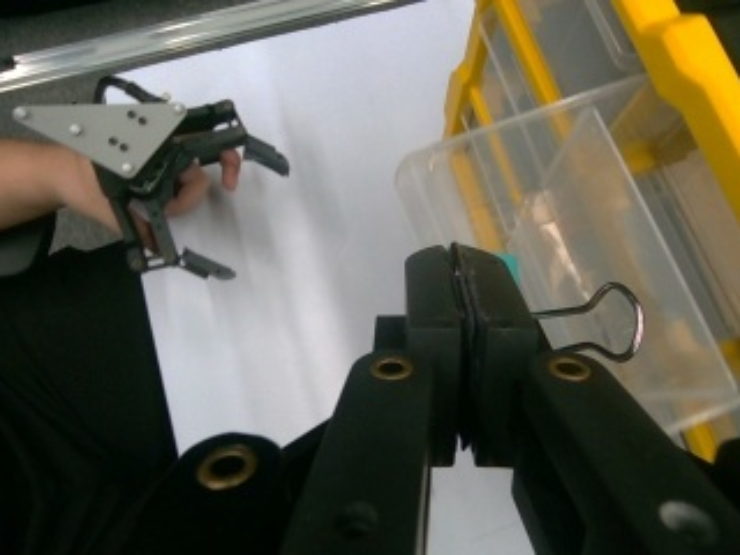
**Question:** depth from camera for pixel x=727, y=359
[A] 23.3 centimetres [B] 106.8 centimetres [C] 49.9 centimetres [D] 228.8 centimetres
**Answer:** [A]

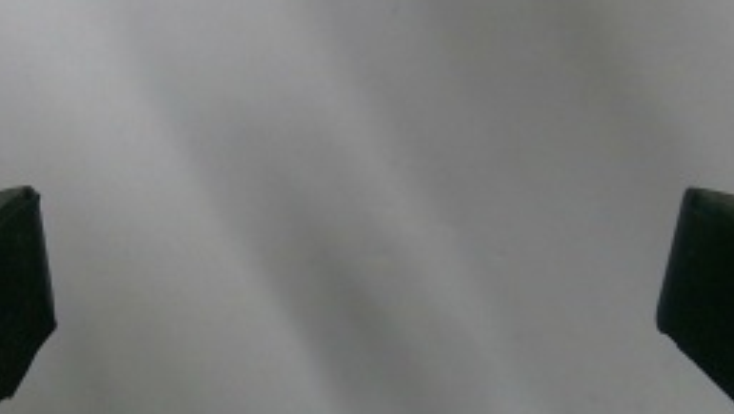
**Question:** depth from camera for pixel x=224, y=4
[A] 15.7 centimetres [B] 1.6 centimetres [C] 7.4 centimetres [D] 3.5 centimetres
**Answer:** [A]

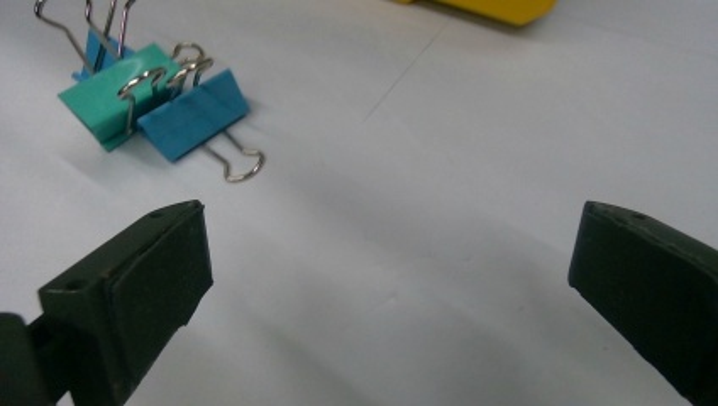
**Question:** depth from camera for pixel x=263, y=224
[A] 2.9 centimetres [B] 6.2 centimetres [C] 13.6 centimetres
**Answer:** [C]

